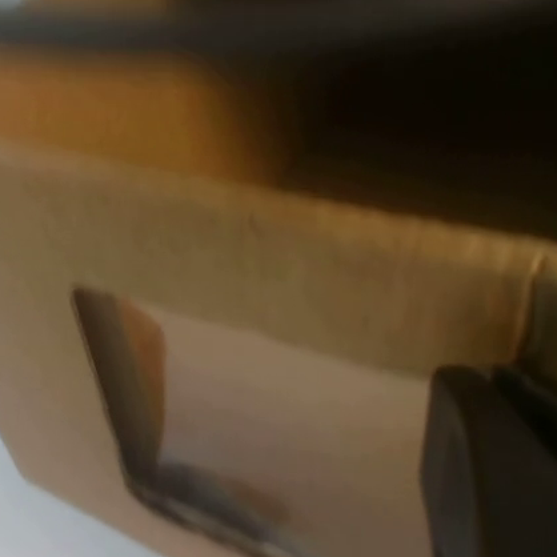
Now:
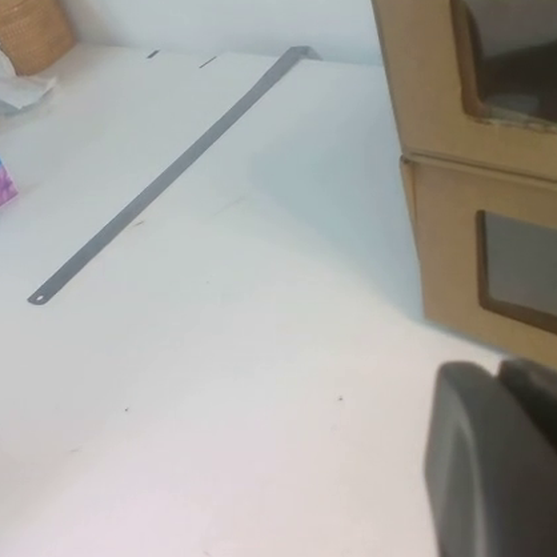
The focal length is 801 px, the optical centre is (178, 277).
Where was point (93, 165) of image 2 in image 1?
out of view
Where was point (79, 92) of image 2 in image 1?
out of view
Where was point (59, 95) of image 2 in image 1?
out of view
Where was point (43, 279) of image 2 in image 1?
out of view
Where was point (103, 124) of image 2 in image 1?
out of view
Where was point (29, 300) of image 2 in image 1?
out of view
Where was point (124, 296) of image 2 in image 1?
out of view
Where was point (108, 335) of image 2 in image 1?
out of view
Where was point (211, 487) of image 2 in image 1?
out of view
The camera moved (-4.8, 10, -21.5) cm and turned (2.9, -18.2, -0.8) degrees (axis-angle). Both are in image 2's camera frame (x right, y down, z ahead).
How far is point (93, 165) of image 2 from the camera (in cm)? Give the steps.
In image 1: out of view, so can't triangulate
Depth: about 104.6 cm
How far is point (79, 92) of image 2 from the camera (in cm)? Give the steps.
In image 1: out of view, so can't triangulate
Depth: about 129.6 cm
